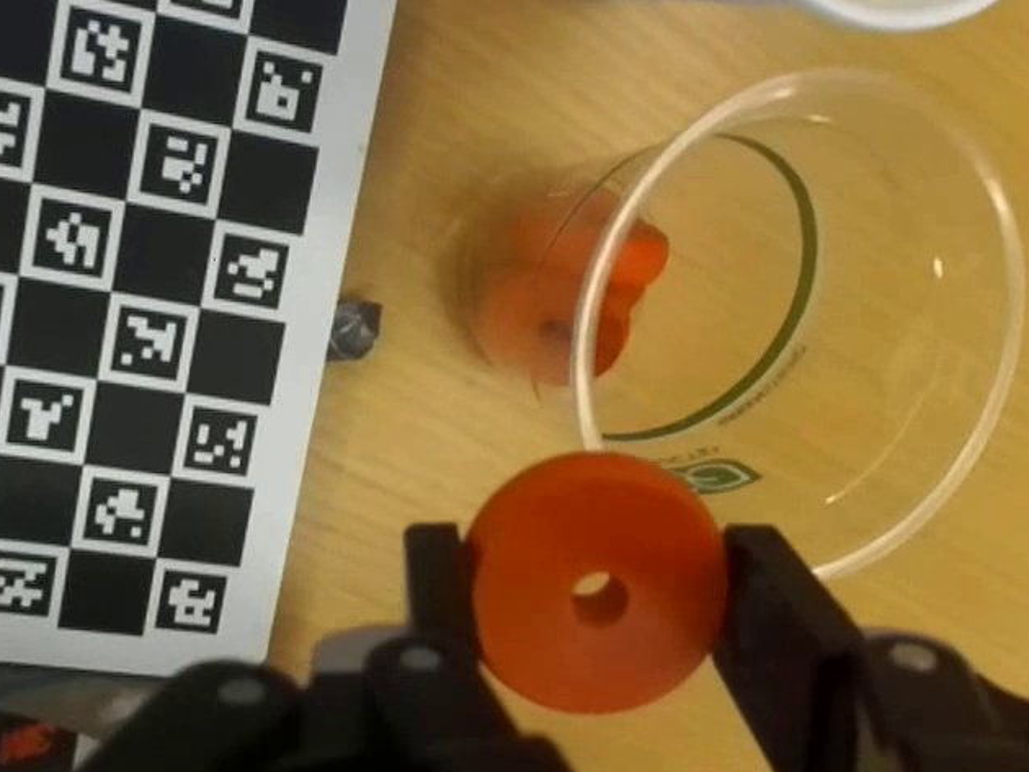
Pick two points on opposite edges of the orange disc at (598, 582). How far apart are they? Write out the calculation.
Actual size: about 3.4 cm
Edge pixels: (592, 455), (606, 711)
Apparent size = sqrt((606 - 592)^2 + (711 - 455)^2) = 256 px
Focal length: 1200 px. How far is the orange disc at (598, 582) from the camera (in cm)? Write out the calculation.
Distance from the camera = focal length * actual size / apparent size = 1200 * 3.4 / 256 = 15.9 cm
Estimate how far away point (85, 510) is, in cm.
27.2
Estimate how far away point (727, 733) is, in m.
0.37
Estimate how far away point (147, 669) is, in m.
0.28
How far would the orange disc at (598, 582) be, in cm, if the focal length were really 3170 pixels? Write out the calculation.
Distance from the camera = focal length * actual size / apparent size = 3170 * 3.4 / 256 = 42.1 cm
